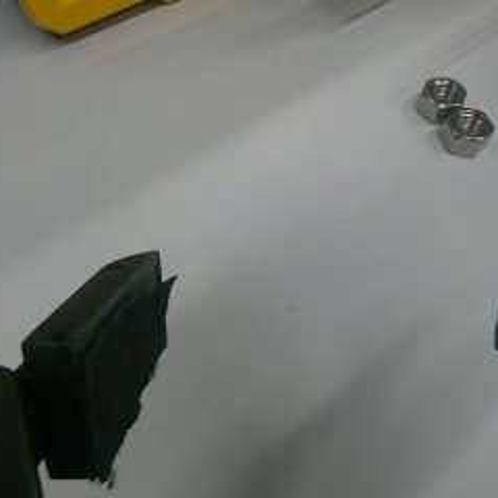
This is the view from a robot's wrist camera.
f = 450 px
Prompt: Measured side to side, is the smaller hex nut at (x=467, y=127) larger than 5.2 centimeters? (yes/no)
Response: no

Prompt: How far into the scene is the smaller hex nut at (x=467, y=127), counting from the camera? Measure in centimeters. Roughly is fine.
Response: About 22 centimeters from the camera.

